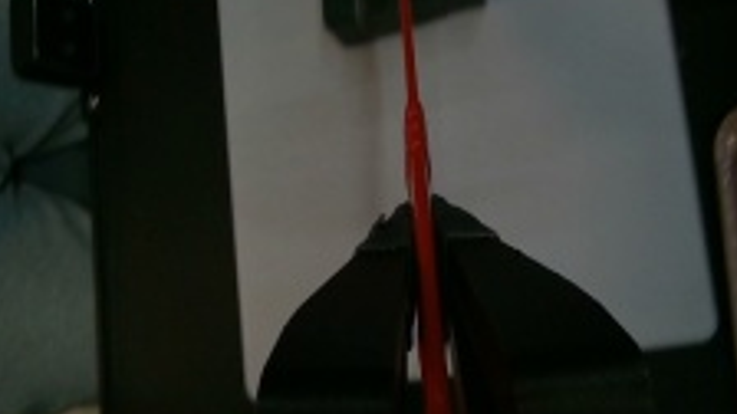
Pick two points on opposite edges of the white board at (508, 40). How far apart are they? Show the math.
Real size ≈ 26.9 cm
Edges: (226, 69), (665, 25)
Size in the image = √((665 − 226)² + (69 − 25)²) = 441 px
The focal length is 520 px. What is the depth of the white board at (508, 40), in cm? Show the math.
Depth = focal length × real size / size in the image = 520 × 26.9 / 441 = 31.7 cm
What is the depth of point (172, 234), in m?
0.346
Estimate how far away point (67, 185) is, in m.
0.595
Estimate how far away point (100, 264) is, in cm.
35.8
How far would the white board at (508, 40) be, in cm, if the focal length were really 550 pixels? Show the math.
Depth = focal length × real size / size in the image = 550 × 26.9 / 441 = 33.5 cm
